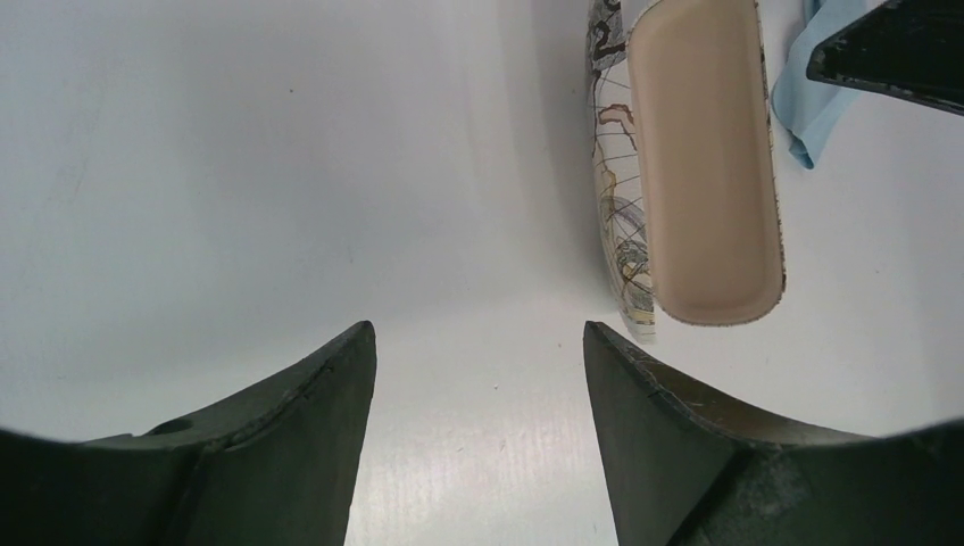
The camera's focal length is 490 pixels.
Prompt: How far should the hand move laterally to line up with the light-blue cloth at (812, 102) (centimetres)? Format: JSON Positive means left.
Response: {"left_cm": -18.7}

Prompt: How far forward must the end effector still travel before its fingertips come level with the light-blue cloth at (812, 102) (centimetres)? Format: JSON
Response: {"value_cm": 16.7}

